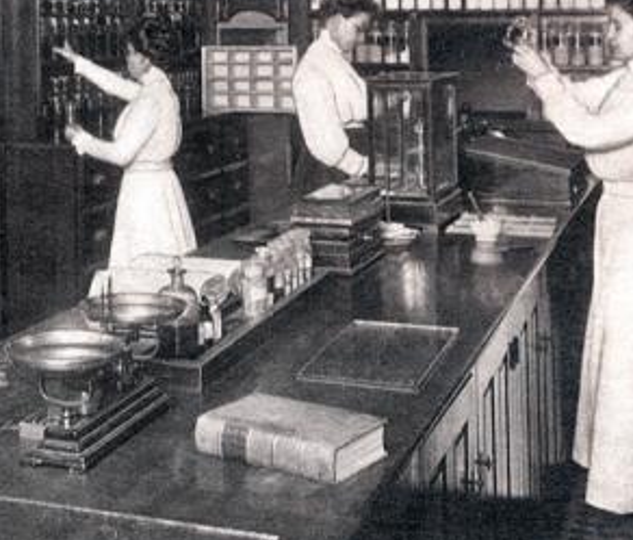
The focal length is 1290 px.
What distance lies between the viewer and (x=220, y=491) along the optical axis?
6.71 feet

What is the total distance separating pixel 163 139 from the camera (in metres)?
5.02

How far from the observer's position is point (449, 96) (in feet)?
15.7

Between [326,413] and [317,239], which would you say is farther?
[317,239]

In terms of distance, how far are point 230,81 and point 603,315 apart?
3.72 meters

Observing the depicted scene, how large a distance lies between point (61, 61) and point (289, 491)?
4.47 meters

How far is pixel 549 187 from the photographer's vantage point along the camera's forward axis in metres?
5.00

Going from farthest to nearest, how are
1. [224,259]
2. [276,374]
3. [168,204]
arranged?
1. [168,204]
2. [224,259]
3. [276,374]

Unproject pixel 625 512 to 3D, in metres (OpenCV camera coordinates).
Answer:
(0.99, 0.77, 4.26)

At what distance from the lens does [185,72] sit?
24.9 ft

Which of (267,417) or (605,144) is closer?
(267,417)

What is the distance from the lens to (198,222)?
7.13m

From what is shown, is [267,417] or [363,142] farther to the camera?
[363,142]

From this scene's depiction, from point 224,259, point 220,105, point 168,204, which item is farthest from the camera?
point 220,105

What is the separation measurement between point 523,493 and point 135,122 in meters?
2.16

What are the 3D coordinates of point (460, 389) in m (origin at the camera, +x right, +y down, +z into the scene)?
(0.29, 0.24, 2.68)

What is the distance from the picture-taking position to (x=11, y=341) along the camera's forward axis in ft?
8.47

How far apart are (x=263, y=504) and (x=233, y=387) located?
653 millimetres

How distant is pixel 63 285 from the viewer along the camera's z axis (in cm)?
578

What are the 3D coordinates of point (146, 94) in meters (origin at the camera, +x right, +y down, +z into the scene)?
(-0.65, -0.67, 4.92)

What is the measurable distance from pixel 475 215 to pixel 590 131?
0.74 metres

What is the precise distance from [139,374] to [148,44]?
262 centimetres

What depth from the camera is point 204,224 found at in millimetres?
7202
